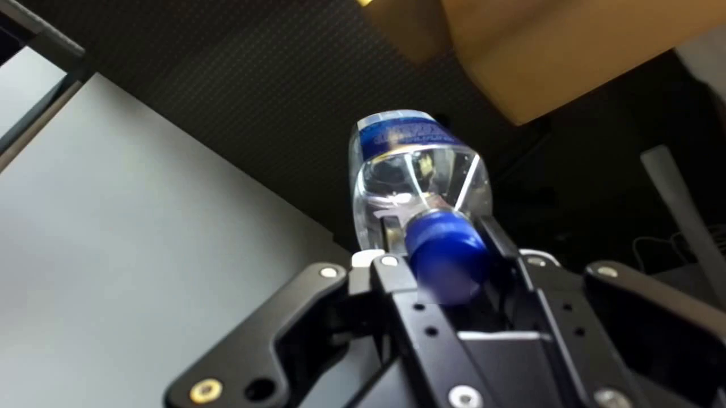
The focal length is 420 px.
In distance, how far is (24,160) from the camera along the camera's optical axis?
116.8cm

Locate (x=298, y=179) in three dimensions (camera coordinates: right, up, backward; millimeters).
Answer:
(-270, 104, -1697)

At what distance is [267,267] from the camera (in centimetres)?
161.7

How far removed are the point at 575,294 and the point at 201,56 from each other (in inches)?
56.59

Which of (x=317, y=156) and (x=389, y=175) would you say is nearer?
(x=389, y=175)

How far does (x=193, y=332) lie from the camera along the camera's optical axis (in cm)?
132.8

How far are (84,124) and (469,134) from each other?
4.193 feet

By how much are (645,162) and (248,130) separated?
1.390 m

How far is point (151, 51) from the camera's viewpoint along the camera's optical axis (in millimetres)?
1330

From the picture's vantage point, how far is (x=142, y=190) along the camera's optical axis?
1.374 metres

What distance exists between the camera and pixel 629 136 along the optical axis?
1386 millimetres

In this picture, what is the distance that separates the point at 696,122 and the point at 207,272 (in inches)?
63.52

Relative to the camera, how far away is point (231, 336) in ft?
0.306

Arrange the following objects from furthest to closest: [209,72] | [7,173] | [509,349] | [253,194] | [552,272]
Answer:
[253,194] > [209,72] > [7,173] > [552,272] > [509,349]

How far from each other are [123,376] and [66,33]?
1.076m

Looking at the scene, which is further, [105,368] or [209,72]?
[209,72]

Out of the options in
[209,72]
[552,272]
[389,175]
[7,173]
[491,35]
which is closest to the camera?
[552,272]

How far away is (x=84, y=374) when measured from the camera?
1.090 meters

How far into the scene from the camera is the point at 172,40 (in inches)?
50.96

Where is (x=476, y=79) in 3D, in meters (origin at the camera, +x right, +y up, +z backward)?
(0.132, 0.150, -0.493)

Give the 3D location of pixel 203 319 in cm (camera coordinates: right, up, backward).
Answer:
(-53.1, -37.7, -136.9)

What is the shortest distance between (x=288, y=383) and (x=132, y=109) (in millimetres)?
1612
